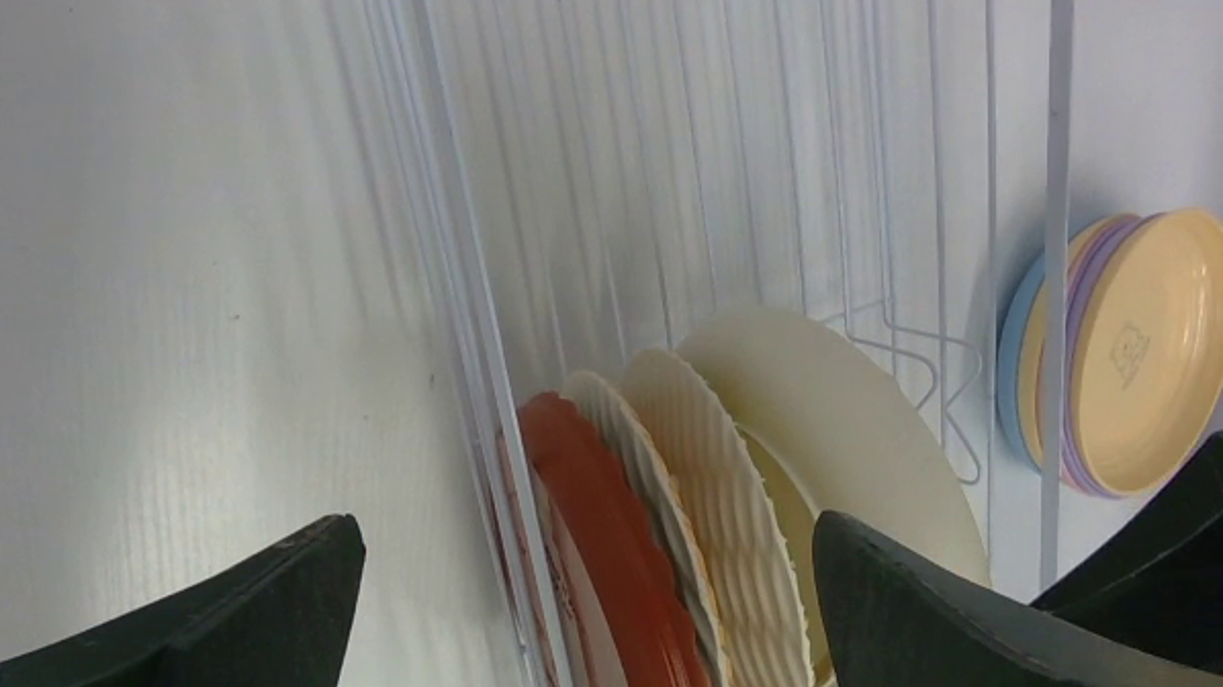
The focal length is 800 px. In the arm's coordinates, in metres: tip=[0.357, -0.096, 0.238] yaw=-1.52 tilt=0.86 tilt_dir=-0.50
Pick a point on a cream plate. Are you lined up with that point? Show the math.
Cream plate: pixel (694, 432)
Going straight down, the gripper lands at: (319, 404)
Offset right in the image ≈ 0.096 m
Offset up in the image ≈ -0.002 m
Image right, in the arm's axes = (cos(yaw), sin(yaw)) = (cos(-1.52), sin(-1.52)) = (0.051, -0.999)
Image up, in the arm's axes = (-sin(yaw), cos(yaw)) = (0.999, 0.051)
Move = offset right × image right + offset up × image up = 0.096 × (0.051, -0.999) + (-0.002) × (0.999, 0.051) = (0.003, -0.096) m
Goal = tip + move = (0.357, -0.096) + (0.003, -0.096) = (0.360, -0.192) m
Length of the move = √(0.003² + (-0.096)²) = 0.096 m
Lined up (within 0.02 m)? 0.096 ≥ 0.02, so no
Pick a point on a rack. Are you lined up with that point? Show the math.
Rack: pixel (647, 135)
Going straight down, the gripper lands at: (319, 404)
Offset right in the image ≈ 0.161 m
Offset up in the image ≈ 0.121 m
Image right, in the arm's axes = (cos(yaw), sin(yaw)) = (cos(-1.52), sin(-1.52)) = (0.051, -0.999)
Image up, in the arm's axes = (-sin(yaw), cos(yaw)) = (0.999, 0.051)
Move = offset right × image right + offset up × image up = 0.161 × (0.051, -0.999) + 0.121 × (0.999, 0.051) = (0.129, -0.155) m
Goal = tip + move = (0.357, -0.096) + (0.129, -0.155) = (0.486, -0.251) m
Length of the move = √(0.129² + (-0.155)²) = 0.202 m
Lined up (within 0.02 m)? 0.202 ≥ 0.02, so no
